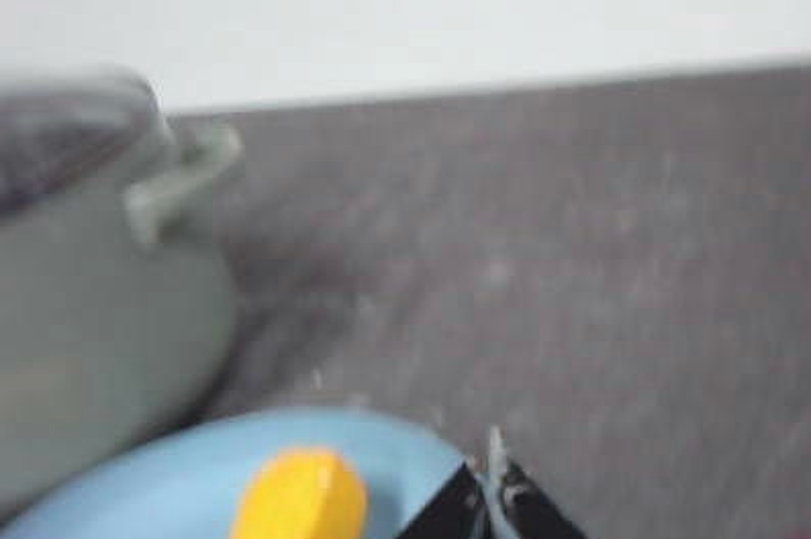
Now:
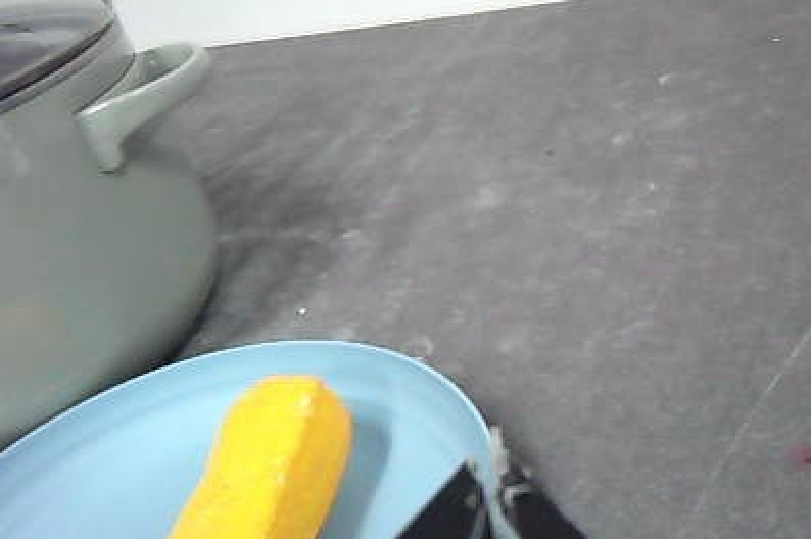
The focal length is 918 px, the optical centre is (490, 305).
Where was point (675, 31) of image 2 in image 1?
[679, 116]
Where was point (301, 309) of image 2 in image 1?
[316, 376]
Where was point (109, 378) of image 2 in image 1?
[130, 440]
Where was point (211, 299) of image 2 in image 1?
[230, 363]
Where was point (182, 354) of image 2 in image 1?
[202, 416]
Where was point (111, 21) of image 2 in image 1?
[152, 112]
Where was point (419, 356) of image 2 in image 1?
[431, 426]
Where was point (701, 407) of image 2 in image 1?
[701, 490]
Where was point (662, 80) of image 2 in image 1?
[667, 164]
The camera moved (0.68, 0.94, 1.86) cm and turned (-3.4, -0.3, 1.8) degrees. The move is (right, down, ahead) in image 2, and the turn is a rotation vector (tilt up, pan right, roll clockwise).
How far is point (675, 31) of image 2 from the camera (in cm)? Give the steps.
Same point in image 1: (679, 116)
Lens distortion: small
Corrected for the turn = (679, 116) rotated by (3.4, 0.3, -1.8) degrees = (680, 52)
Disparity in y = 52 − 31 = 21 px
Pixels from centre = 52 − 305 = -253 px
Depth = (focal length × move down − pixels from centre × move ahead) ÷ disparity = (918 × 0.94 − (-253) × 1.86) ÷ 21 = (862.92 − (-470.58)) ÷ 21 = 1333.5 ÷ 21 = 63.5 cm
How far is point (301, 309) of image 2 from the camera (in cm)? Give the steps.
Same point in image 1: (316, 376)
Lens distortion: small
Corrected for the turn = (316, 376) rotated by (3.4, 0.3, -1.8) degrees = (323, 327)
Disparity in x = 323 − 301 = 22 px
Pixels from centre = 323 − 490 = -167 px
Depth = (focal length × move right − pixels from centre × move ahead) ÷ disparity = (918 × 0.68 − (-167) × 1.86) ÷ 22 = (624.24 − (-310.62)) ÷ 22 = 934.86 ÷ 22 = 42.5 cm
